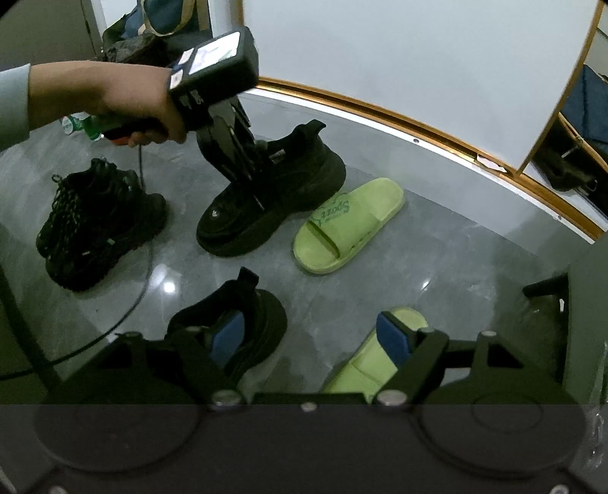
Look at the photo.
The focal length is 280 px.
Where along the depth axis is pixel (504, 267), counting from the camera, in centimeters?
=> The camera is 43.8cm from pixel (504, 267).
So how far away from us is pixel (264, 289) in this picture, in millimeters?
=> I'd estimate 433mm.
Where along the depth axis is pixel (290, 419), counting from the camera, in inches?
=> Around 2.0in.
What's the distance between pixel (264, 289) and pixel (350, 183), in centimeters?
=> Roughly 25.6cm in a straight line.
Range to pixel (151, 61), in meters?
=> It's 0.549m away.
